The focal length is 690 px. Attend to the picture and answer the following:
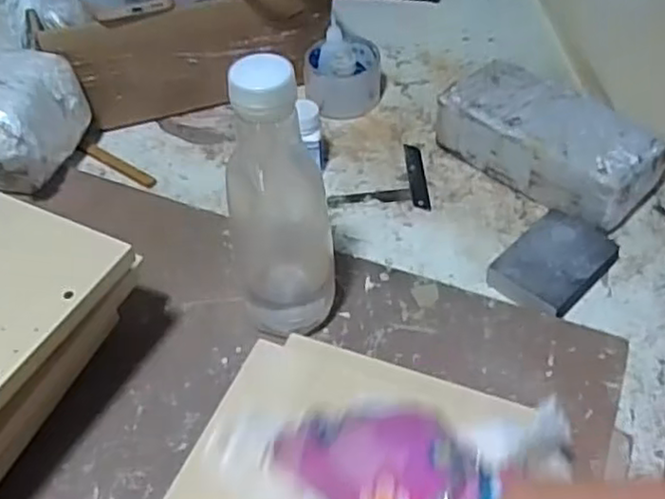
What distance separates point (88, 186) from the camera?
697 millimetres

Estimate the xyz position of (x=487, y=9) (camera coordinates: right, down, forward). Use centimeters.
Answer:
(21.2, -32.8, 93.8)

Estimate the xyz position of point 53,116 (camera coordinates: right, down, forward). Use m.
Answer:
(-0.269, -0.129, 0.662)

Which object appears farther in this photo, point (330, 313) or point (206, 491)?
point (330, 313)

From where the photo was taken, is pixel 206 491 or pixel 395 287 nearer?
pixel 206 491

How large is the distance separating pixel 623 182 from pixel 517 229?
10.2 cm

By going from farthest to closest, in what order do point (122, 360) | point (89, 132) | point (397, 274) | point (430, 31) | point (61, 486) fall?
point (430, 31) > point (89, 132) > point (397, 274) > point (122, 360) > point (61, 486)

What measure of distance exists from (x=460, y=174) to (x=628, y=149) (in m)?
0.16

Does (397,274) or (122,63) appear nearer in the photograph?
(397,274)

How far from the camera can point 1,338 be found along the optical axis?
0.41m

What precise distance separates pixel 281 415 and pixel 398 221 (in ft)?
1.01

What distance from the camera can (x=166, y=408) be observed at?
1.696ft

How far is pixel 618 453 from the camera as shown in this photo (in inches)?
19.19

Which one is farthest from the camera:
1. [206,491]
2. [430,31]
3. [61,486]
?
[430,31]

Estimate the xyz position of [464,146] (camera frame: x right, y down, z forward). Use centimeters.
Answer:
(13.5, -10.6, 70.4)

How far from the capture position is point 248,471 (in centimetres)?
39.3

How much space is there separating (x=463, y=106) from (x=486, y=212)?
0.362 feet

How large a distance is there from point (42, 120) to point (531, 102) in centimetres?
47.1

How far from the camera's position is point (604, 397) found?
51.2cm

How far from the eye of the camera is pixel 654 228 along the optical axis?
64.7 centimetres

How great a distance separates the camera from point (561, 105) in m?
0.67

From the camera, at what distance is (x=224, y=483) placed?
39.3 cm

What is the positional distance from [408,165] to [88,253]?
0.37m
